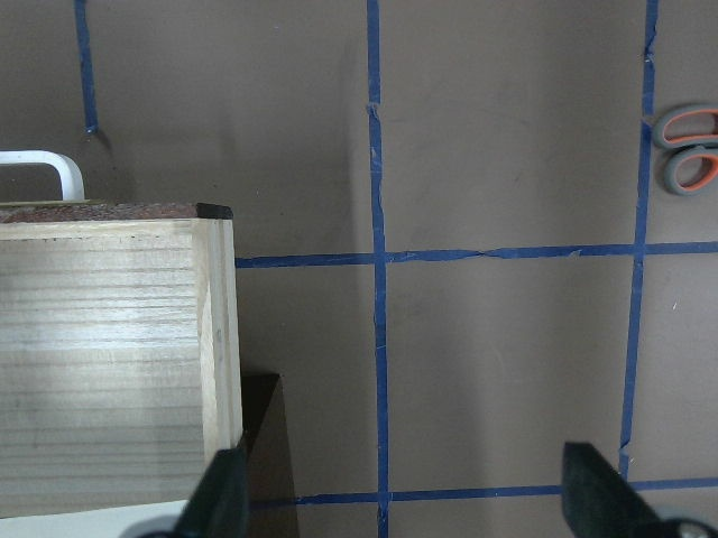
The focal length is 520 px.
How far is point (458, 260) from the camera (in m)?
0.477
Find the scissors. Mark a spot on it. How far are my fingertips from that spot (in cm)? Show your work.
Where the fingertips would meet: pixel (399, 456), depth ≈ 16.0 cm
Scissors: pixel (701, 145), depth ≈ 46.0 cm
Forward = object depth - fingertip depth = 46.0 - 16.0 = 30.0 cm
Right of the fingertips ≈ 29.0 cm
Down from the fingertips ≈ -16.8 cm
Total distance = sqrt(forward^2 + right^2 + down^2) = sqrt(30.0^2 + 29.0^2 + (-16.8)^2) = 45.0 cm
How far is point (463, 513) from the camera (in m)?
0.521
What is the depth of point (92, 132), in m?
0.452
